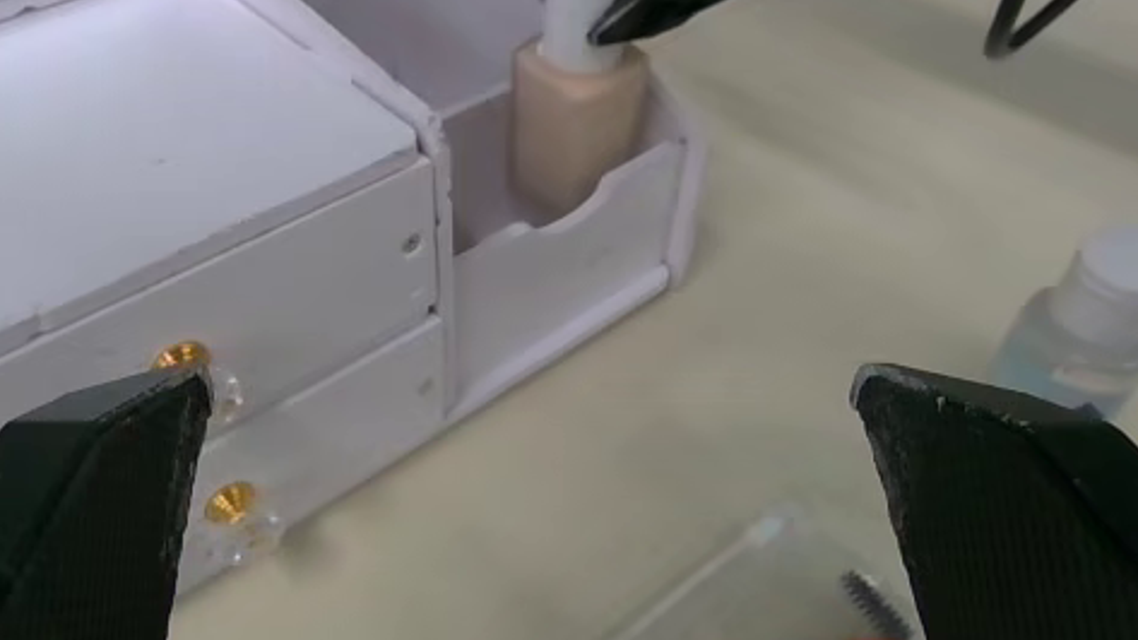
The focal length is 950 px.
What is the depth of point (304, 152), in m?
0.233
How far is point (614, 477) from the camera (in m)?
0.308
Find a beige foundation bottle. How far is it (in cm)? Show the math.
Pixel: (578, 95)
Edges: (516, 58), (645, 58)
Apparent size = 645 - 516 = 129 px
True size ~ 4.3 cm
Depth = focal length * true size / apparent size = 950 * 4.3 / 129 = 31.7 cm
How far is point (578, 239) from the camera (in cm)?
31.3
